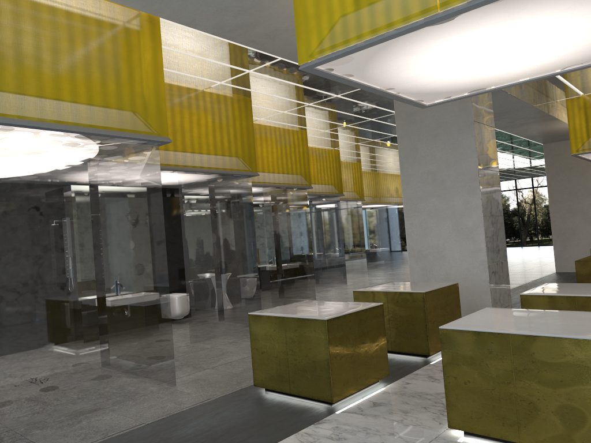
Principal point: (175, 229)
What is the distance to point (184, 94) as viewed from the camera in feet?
36.8

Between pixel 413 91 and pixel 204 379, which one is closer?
pixel 413 91

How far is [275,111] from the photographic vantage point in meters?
14.4

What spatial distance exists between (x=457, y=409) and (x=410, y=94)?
4.37 m

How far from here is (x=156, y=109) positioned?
7.77 meters

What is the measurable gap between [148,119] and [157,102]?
0.36m

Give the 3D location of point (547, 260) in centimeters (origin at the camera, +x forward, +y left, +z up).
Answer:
(2666, -2011, -170)

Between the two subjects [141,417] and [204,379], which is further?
[204,379]

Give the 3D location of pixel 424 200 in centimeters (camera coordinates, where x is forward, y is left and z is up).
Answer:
(1107, -559, 64)

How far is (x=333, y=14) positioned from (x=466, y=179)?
6883 millimetres

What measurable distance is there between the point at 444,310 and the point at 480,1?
233 inches

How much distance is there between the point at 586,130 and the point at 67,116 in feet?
53.7

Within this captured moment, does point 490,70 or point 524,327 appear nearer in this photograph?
point 524,327

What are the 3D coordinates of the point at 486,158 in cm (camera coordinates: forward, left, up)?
(1065, -673, 152)

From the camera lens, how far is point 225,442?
5.44 meters

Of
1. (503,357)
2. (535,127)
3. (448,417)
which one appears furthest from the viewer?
(535,127)

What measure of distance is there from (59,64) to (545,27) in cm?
560

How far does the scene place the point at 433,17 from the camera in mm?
4576

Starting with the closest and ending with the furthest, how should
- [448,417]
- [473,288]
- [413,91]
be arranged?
[448,417] < [413,91] < [473,288]

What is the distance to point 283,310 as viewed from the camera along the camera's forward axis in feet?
23.4

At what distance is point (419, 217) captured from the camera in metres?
11.2

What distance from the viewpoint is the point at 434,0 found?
456cm

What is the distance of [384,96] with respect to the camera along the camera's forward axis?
7.04 m
